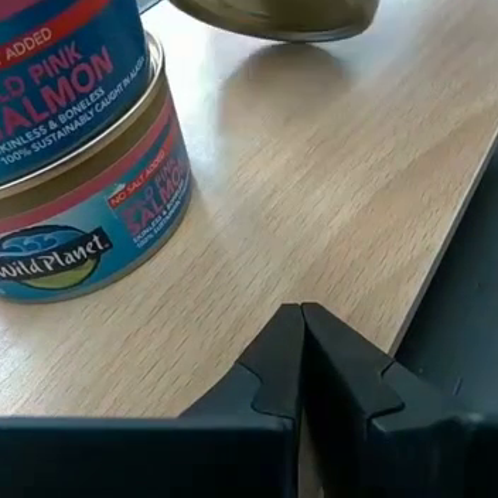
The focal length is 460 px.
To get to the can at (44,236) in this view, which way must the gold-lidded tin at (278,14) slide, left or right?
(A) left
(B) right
A

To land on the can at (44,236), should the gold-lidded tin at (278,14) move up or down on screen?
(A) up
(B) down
B

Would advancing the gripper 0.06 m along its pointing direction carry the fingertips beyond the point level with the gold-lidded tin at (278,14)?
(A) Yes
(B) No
B

